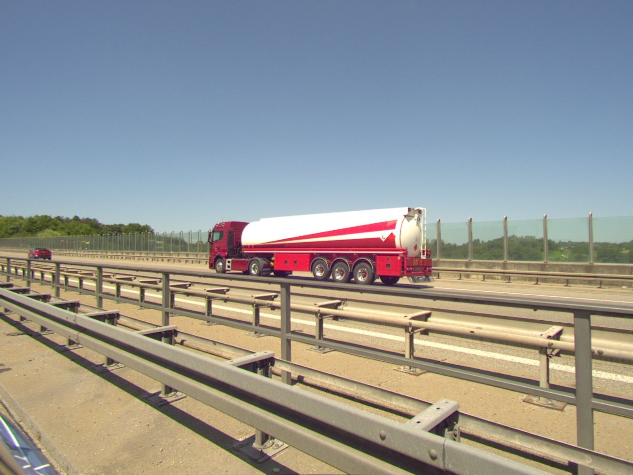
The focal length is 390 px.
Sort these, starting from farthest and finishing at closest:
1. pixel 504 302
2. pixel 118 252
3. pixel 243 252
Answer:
pixel 118 252, pixel 243 252, pixel 504 302

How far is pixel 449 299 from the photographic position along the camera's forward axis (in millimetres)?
13275

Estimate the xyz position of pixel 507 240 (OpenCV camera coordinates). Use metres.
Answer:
(10.72, 0.13, 21.92)

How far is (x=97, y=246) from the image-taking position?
6371 cm

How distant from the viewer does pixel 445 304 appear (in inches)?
460

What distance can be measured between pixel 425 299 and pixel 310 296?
3.85 m

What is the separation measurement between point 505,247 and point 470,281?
21.8ft

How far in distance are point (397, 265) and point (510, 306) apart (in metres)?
5.92

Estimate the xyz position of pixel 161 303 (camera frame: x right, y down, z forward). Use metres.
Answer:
(-4.12, 1.71, 10.57)

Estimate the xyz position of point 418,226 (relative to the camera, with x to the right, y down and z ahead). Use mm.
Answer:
(4195, -444, 16129)

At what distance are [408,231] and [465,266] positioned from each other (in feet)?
9.16

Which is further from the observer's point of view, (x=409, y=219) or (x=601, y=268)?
(x=601, y=268)

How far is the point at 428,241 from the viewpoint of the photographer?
15816 millimetres

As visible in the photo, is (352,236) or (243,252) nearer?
(352,236)

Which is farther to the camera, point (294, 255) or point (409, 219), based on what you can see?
point (294, 255)

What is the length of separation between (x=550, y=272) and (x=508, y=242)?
2629mm

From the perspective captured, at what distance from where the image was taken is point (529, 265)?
68.5ft

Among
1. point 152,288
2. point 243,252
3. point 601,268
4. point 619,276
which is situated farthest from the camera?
point 243,252

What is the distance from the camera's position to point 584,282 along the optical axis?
19.2m

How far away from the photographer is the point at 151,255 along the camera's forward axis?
5055 cm

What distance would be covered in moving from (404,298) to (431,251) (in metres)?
3.16

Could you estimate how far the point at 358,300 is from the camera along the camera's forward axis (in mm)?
12223

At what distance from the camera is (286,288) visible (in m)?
16.6
